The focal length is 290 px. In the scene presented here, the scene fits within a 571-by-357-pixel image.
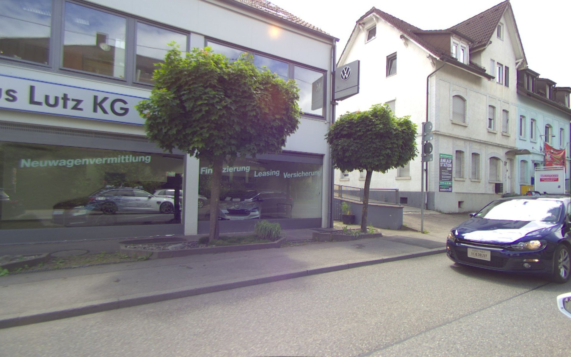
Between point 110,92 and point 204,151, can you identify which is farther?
point 110,92

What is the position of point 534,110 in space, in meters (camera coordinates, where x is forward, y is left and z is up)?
(22.01, -18.58, 5.03)

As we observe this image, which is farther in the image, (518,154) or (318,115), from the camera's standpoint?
(518,154)

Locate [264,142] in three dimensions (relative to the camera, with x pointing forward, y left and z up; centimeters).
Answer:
(658, 51, 82)

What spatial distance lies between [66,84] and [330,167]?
8.72m

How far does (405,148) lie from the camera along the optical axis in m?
9.22

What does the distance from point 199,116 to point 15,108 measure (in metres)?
4.90

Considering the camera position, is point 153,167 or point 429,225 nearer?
point 429,225

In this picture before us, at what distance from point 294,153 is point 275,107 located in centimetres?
478

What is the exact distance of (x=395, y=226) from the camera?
33.8 ft

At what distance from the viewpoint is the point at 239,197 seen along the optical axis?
36.5 ft

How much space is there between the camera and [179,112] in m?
5.77

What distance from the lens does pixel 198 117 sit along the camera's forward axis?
5998 mm

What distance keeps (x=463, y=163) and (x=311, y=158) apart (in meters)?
10.4

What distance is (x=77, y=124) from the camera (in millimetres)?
7823

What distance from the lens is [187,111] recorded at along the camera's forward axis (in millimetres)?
5923

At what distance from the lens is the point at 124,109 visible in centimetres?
798

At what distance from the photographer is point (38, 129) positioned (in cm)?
735

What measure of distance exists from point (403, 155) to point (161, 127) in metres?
6.99

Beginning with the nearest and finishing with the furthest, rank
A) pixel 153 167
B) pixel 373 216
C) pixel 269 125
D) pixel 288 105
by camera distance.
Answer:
1. pixel 269 125
2. pixel 288 105
3. pixel 373 216
4. pixel 153 167

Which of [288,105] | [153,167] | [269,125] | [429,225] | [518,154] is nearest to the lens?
[269,125]

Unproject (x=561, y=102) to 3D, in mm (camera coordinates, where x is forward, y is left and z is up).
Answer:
(24335, -22745, 6222)

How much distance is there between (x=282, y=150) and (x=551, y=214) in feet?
25.4
